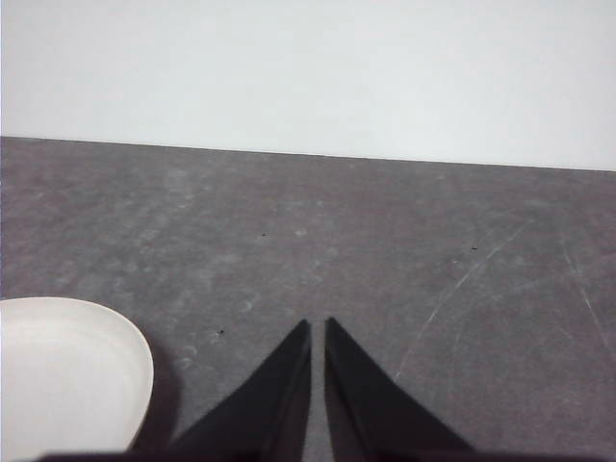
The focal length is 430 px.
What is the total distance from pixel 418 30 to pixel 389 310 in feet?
1.496

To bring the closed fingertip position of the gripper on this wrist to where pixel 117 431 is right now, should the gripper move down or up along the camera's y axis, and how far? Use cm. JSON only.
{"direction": "down", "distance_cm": 8.5}

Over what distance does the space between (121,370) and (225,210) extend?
271 mm

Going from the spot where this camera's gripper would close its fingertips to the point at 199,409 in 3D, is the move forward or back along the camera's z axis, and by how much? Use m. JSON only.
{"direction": "forward", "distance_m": 0.148}

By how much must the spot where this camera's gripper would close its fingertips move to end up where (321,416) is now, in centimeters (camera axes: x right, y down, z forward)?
(0.3, 8.6, 14.6)

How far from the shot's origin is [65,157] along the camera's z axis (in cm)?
66.8

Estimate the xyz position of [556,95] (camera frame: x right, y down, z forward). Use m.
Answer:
(0.366, -0.204, 0.662)

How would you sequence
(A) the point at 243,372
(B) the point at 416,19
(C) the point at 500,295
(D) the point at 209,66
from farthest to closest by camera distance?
(D) the point at 209,66 → (B) the point at 416,19 → (C) the point at 500,295 → (A) the point at 243,372

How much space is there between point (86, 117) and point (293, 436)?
2.546 ft

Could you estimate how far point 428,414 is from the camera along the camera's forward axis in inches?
3.00

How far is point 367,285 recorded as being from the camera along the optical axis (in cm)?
39.7

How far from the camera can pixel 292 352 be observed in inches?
3.94

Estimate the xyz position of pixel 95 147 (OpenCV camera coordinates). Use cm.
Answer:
(-35.9, -13.4, 71.2)

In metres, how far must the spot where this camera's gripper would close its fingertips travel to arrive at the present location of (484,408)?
0.208

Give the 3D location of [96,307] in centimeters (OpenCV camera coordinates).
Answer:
(-15.7, 5.6, 31.4)

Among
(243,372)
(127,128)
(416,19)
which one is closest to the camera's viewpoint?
(243,372)

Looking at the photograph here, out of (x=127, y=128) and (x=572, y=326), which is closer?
(x=572, y=326)

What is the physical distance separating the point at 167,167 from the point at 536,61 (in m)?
0.567

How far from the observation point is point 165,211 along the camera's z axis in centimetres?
51.7

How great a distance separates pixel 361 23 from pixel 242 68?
0.630 feet

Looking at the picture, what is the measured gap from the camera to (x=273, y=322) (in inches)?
13.57

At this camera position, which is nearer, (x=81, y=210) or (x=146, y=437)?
(x=146, y=437)

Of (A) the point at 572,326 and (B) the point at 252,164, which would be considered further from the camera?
(B) the point at 252,164

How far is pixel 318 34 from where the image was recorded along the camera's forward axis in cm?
64.6

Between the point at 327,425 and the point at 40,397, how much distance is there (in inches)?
7.05

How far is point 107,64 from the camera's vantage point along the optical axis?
0.686 meters

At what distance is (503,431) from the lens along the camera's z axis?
265 mm
